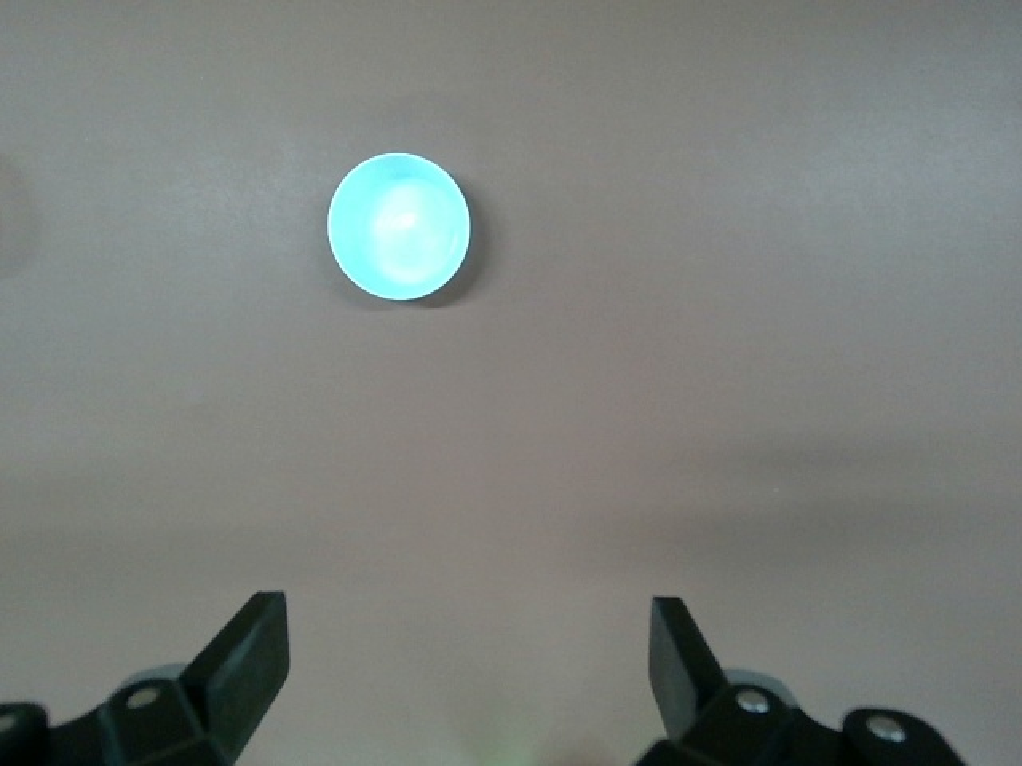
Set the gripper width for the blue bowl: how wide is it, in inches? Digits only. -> 4.8
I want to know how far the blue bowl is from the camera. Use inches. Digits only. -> 21.5
